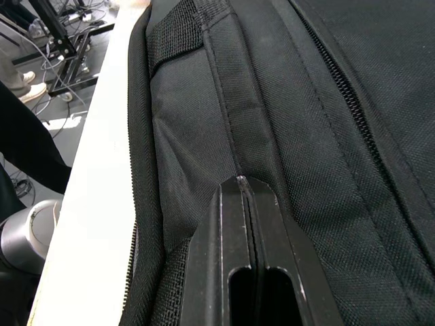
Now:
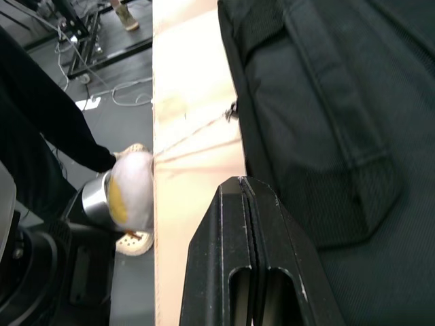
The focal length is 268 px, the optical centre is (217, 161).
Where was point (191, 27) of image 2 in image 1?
hidden
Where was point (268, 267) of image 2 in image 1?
on the gripper
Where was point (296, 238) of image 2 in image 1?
on the gripper
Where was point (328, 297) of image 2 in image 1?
on the gripper
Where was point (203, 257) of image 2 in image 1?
on the gripper
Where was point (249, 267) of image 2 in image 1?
on the gripper
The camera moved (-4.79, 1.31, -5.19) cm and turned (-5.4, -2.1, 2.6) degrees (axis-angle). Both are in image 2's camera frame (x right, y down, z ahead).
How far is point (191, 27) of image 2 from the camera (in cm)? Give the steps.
Same point in image 1: hidden, so can't triangulate
Depth ≈ 27.9 cm
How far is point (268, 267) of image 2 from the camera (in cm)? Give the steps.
Same point in image 1: it moves with the camera, so can't triangulate
Depth ≈ 5.7 cm
